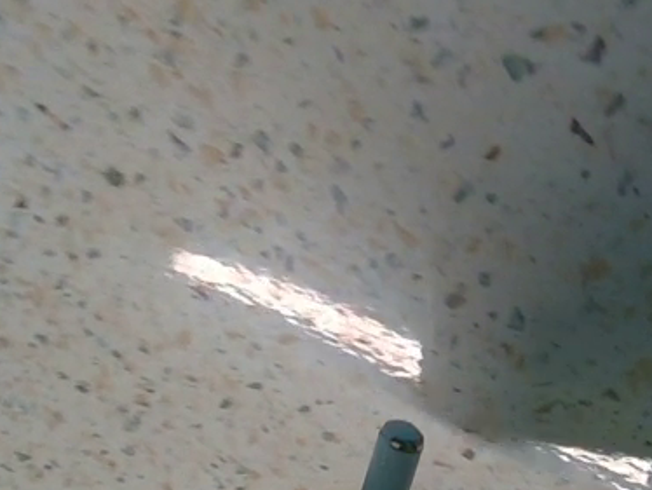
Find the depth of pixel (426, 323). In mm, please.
106mm.

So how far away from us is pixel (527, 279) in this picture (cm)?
9.7cm.

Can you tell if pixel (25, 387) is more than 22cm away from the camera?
No.

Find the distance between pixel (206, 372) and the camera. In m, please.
0.127m.

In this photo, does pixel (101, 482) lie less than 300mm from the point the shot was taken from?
Yes.

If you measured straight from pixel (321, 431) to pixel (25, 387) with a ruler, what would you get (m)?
0.069m.

